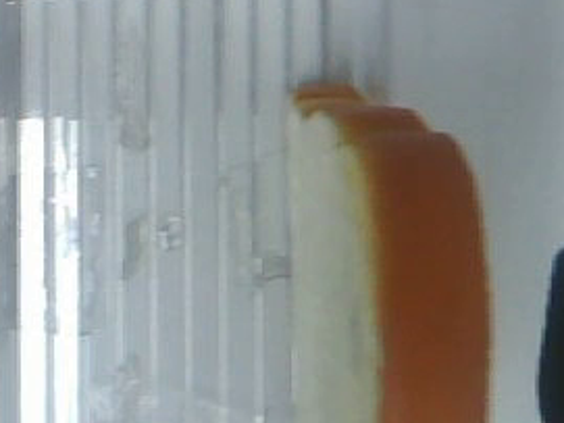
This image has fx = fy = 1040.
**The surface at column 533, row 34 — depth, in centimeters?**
32.0 cm.

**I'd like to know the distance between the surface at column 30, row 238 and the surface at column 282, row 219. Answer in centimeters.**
8.1 cm.

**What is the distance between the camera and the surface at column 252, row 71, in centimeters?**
32.4 cm.

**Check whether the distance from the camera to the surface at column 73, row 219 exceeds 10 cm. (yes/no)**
Yes.

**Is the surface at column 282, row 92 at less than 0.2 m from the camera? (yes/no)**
No.

